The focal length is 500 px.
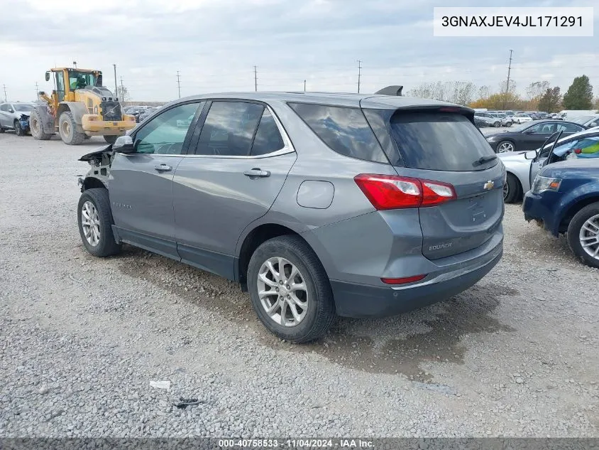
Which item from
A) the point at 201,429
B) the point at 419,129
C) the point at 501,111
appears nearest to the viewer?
the point at 201,429

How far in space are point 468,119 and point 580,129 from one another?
1410cm

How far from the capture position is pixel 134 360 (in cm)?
343

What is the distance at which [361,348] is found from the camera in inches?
144

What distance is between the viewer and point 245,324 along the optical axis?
4.02 m

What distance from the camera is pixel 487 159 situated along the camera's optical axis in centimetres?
369

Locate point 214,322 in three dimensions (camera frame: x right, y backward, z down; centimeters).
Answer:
(-69, -406, 79)

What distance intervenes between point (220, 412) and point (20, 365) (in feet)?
4.85

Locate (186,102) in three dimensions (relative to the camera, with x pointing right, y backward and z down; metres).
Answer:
(-1.02, -4.50, -1.11)

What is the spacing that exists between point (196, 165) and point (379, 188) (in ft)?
5.63

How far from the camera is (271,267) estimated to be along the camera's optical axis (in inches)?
143

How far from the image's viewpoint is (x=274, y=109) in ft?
12.2

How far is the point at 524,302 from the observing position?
453cm

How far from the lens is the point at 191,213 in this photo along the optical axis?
4141 mm

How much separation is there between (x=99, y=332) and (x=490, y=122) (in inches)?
1861

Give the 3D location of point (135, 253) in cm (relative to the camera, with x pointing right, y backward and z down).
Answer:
(-189, -573, 33)

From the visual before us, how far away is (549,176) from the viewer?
5846 millimetres

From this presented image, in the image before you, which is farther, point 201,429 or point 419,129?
point 419,129

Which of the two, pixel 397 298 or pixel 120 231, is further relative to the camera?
pixel 120 231

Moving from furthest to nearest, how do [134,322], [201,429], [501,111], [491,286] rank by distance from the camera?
[501,111]
[491,286]
[134,322]
[201,429]

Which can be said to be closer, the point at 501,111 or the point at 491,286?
the point at 491,286

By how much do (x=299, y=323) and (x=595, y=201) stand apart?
396 cm

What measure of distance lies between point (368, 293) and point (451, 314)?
1425mm
